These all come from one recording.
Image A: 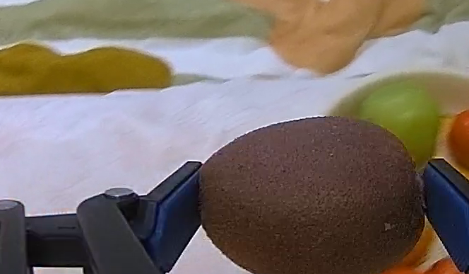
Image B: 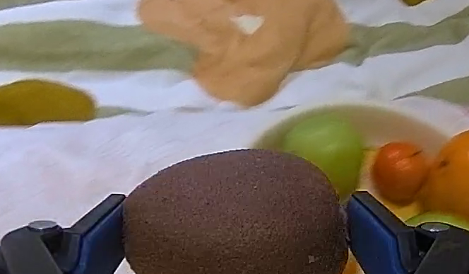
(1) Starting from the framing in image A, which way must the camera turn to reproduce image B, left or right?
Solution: right
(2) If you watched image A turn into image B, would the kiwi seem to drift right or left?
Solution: left
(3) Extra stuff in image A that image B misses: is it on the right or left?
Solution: left
